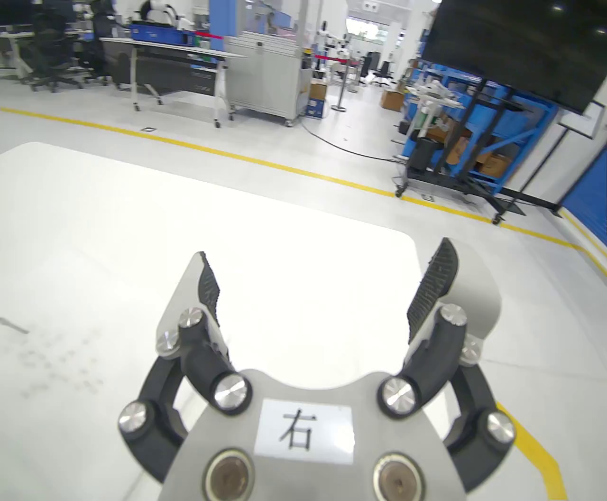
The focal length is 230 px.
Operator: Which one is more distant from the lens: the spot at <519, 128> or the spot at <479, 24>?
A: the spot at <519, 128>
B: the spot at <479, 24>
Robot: A
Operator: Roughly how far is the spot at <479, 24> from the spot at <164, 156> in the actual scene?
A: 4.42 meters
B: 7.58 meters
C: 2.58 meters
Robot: C
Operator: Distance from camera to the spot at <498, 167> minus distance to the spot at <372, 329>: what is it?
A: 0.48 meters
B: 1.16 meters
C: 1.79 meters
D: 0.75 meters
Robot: C
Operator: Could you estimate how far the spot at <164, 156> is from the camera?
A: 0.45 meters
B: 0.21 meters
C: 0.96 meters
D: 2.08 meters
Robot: D
